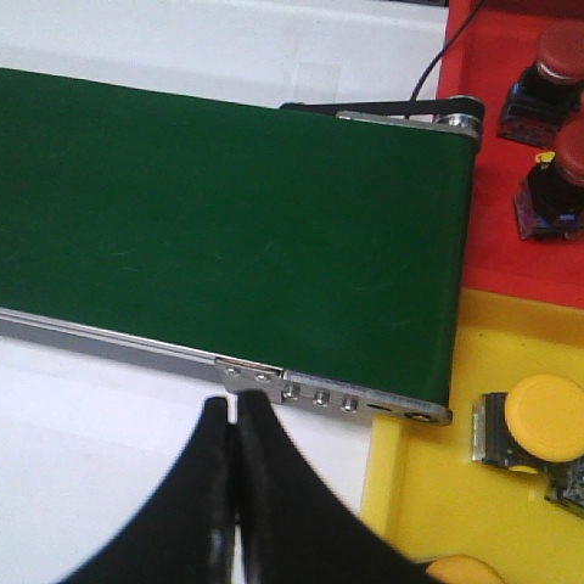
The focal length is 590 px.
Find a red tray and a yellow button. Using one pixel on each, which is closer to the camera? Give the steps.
Red tray: pixel (549, 270), depth ≈ 36.3 cm
Yellow button: pixel (552, 419), depth ≈ 25.7 cm
Compare the depths: 25.7 < 36.3
Closer to the camera: yellow button
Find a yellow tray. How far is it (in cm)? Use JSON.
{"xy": [436, 504], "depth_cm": 31.8}
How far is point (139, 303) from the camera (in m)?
0.306
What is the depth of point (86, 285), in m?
0.312
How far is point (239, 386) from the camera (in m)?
0.327
